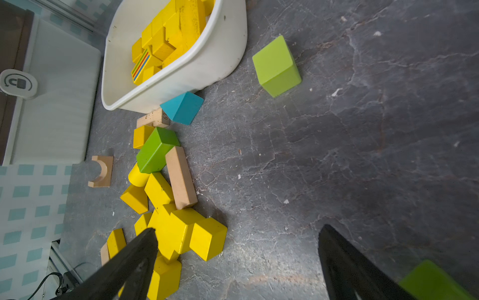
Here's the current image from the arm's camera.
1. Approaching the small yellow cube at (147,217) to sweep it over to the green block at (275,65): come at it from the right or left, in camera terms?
Left.
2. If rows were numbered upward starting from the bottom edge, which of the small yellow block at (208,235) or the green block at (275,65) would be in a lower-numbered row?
The small yellow block.
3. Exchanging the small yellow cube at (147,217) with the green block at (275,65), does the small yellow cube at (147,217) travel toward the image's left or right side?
Right.
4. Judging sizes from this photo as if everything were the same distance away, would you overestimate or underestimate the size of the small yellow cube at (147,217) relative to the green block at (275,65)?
Underestimate.
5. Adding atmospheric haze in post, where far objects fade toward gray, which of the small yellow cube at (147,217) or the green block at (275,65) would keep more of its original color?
The green block.
